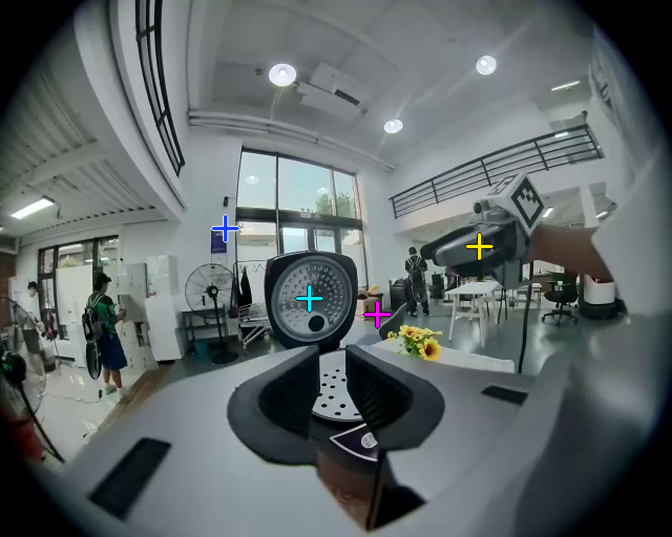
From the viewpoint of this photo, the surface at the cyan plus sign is 0.42 m away.
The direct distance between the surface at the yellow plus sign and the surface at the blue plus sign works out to 3.51 m.
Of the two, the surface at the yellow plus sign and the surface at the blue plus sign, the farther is the surface at the blue plus sign.
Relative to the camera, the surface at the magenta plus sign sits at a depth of 3.87 m.
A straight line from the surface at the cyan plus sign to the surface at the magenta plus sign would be 3.81 m long.
